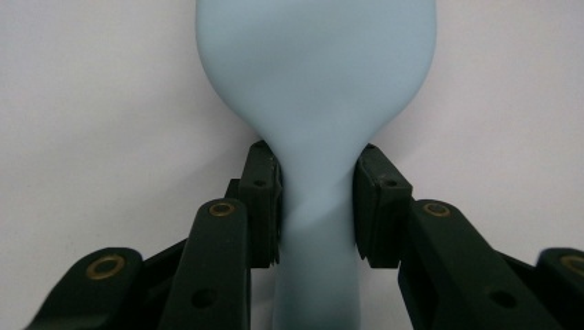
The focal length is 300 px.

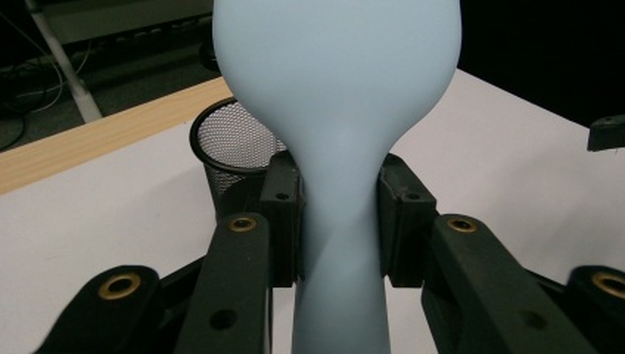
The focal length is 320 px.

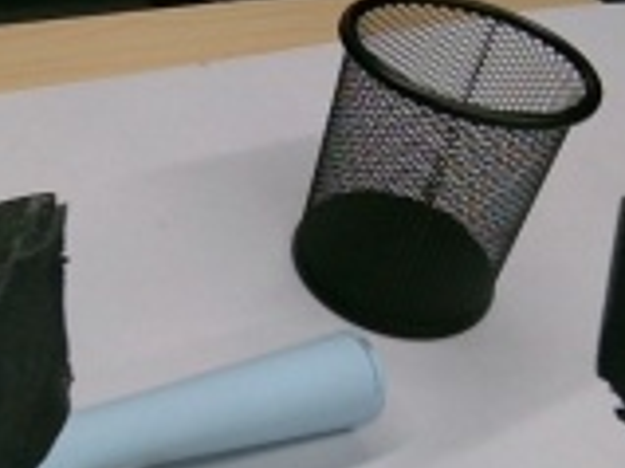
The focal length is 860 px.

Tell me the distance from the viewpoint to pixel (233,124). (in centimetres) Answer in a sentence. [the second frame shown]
Its depth is about 26.2 cm.
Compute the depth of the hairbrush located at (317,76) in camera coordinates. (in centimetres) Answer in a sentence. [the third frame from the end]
The hairbrush located at (317,76) sits about 7.8 cm away.
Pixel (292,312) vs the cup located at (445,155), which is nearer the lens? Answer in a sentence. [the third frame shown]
The cup located at (445,155) sits closer.
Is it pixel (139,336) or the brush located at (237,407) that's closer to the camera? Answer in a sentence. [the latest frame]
The brush located at (237,407) is the nearer one.
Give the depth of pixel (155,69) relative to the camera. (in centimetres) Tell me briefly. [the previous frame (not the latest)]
164.9 cm or so.
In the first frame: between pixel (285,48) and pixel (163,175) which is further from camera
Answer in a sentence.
My answer is pixel (163,175).
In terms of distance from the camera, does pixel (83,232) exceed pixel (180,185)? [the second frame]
No.
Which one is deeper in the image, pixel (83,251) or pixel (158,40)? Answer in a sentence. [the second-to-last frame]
Pixel (158,40) is the more distant one.
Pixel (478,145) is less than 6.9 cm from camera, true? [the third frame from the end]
No.
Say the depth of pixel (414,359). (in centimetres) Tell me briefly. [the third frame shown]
31.2 cm.
